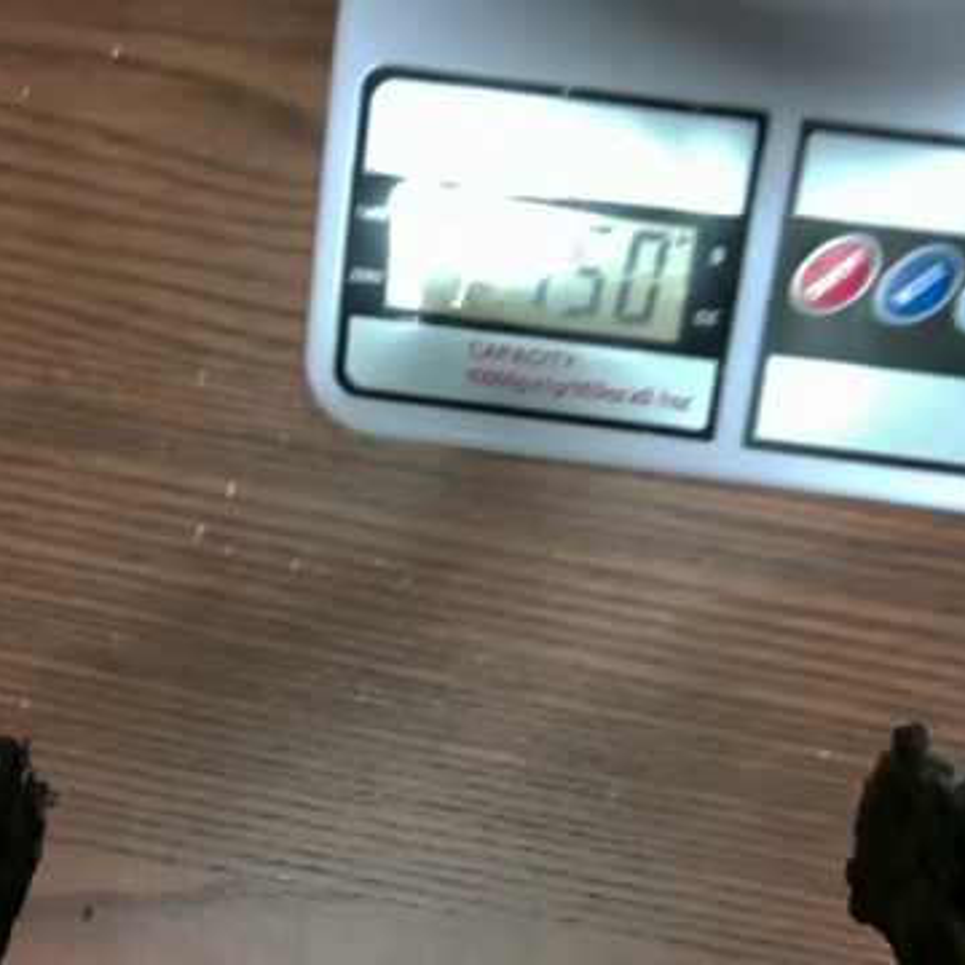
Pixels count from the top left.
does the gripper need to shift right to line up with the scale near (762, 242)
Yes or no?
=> yes
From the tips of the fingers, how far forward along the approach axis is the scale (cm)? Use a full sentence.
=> The forward distance from the fingertips along the gripper's pointing direction to the scale is 8.0 centimeters.
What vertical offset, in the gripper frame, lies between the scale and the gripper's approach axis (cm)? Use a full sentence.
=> In the eye-in-hand camera, the up/down gap between the gripper's aim and the scale is 4.4 centimeters up.
